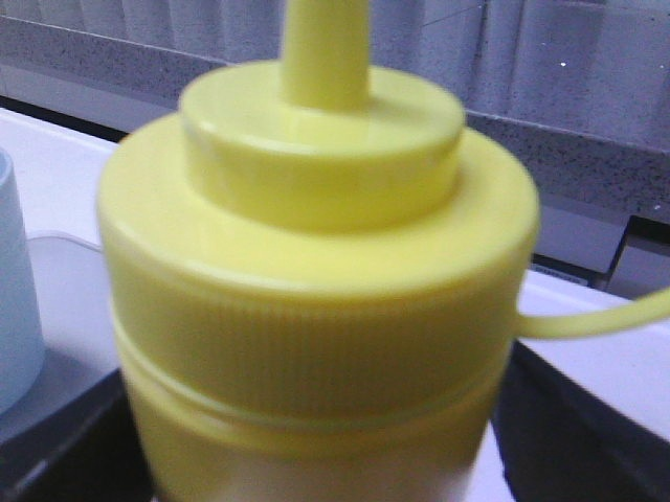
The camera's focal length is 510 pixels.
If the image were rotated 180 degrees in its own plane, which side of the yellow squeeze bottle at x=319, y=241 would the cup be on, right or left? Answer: right
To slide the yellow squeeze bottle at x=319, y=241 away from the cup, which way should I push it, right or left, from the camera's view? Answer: right
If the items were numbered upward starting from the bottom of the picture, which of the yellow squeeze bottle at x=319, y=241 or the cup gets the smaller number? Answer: the cup
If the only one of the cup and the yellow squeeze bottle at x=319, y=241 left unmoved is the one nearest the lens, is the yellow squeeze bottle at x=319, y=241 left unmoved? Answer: yes
